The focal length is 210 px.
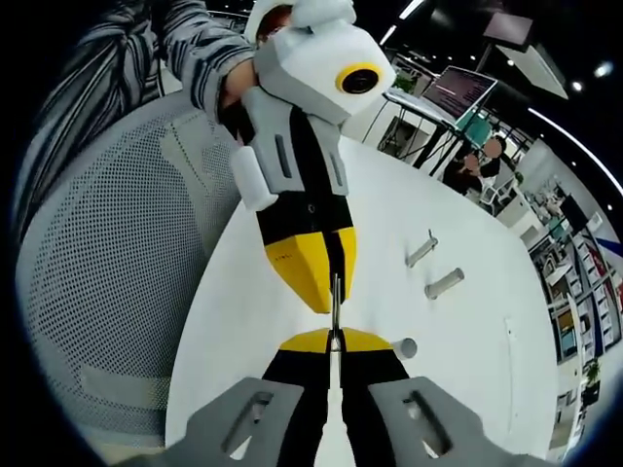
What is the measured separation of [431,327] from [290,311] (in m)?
0.196

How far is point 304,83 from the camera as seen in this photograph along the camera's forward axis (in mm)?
88

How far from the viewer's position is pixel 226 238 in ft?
0.749

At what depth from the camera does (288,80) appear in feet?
0.274

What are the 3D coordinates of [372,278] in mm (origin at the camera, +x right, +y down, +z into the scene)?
(63, 53, 261)

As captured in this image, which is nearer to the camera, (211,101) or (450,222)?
(211,101)

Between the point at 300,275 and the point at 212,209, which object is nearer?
the point at 300,275

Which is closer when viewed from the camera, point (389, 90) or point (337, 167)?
point (337, 167)

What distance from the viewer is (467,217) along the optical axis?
502mm

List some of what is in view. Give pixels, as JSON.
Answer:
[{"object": "mesh chair", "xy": [107, 271]}]

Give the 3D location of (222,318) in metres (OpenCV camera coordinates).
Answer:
(-0.100, 0.079, 0.174)

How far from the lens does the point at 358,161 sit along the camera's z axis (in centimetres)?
44.3

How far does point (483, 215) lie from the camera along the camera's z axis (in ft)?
1.898

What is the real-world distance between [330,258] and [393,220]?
26.1 cm

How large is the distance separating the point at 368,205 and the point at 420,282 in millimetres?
157

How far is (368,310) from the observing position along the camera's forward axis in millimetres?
231

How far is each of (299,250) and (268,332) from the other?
0.130m

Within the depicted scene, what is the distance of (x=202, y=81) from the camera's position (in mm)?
100
